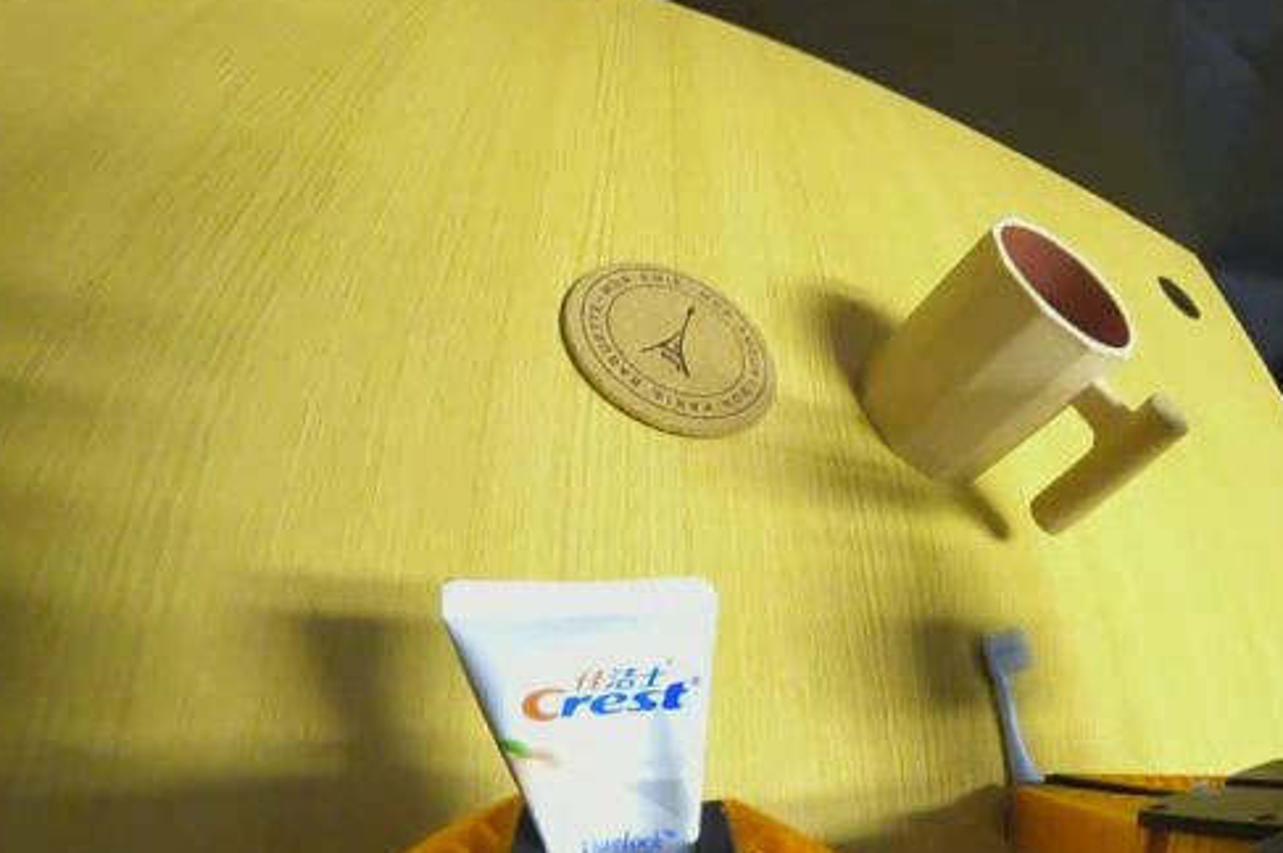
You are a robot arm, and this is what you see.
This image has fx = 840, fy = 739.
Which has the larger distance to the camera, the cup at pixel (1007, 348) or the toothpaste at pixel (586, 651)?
cup
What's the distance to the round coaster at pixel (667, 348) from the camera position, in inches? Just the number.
12.2
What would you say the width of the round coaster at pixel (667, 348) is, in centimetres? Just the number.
8.9
